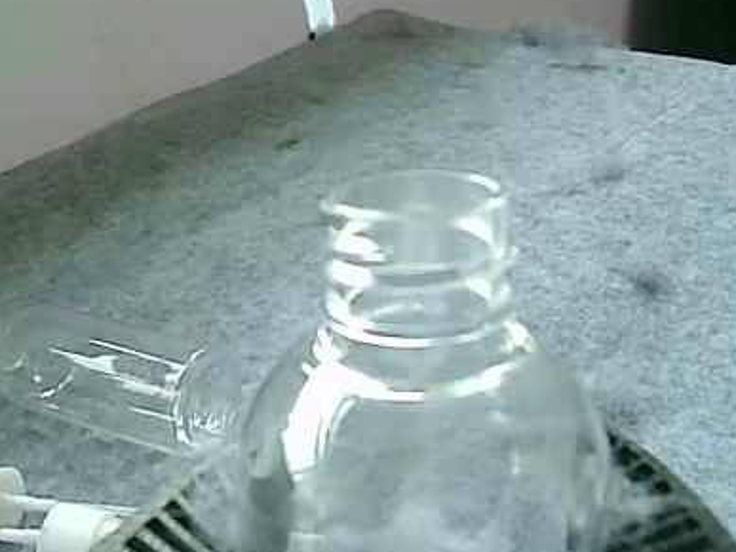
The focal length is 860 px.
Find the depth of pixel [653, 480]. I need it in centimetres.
Looks like 10.9 centimetres.

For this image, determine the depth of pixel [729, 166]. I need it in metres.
It's 0.493 metres away.

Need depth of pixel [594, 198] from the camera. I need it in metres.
About 0.469 metres.

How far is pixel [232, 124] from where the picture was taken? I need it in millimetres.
589 millimetres.

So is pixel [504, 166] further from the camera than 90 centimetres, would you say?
No.

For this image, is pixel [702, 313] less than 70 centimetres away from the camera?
Yes.

